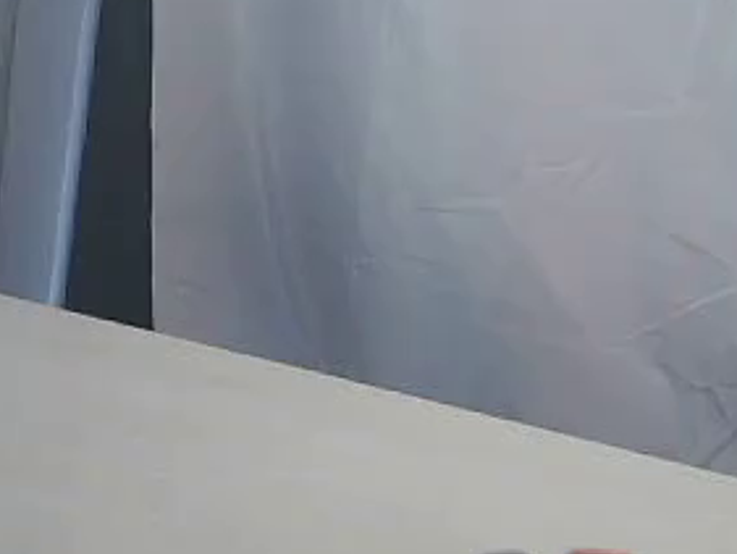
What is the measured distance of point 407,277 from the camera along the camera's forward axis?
2.832 ft

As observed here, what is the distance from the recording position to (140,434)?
2.030 feet

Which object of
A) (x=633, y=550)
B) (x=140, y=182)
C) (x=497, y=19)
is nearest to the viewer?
(x=633, y=550)

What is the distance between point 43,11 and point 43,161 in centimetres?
11.8

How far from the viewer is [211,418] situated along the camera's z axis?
25.48 inches

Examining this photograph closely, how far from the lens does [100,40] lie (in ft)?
3.347

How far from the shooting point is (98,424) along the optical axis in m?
0.622

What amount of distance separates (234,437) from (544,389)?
296 millimetres

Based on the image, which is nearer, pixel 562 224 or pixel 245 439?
pixel 245 439

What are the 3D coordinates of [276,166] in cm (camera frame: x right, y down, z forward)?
(-5.9, -7.2, 86.7)

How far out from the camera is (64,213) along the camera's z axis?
107.7 centimetres

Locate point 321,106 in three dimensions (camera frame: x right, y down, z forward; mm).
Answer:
(-29, -109, 840)

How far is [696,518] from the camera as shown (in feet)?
2.135

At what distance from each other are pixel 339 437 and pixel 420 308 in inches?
8.89

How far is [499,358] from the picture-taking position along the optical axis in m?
0.866

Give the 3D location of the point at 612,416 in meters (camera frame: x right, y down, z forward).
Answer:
(0.165, 0.095, 0.865)

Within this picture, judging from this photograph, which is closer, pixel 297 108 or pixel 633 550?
pixel 633 550

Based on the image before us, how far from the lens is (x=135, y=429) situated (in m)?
0.623

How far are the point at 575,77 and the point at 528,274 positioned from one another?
0.134m

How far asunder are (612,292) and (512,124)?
5.09 inches

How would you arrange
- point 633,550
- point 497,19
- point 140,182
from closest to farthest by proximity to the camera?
point 633,550, point 497,19, point 140,182

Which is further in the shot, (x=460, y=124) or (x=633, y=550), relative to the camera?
(x=460, y=124)

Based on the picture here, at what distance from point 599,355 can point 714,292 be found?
3.47 inches
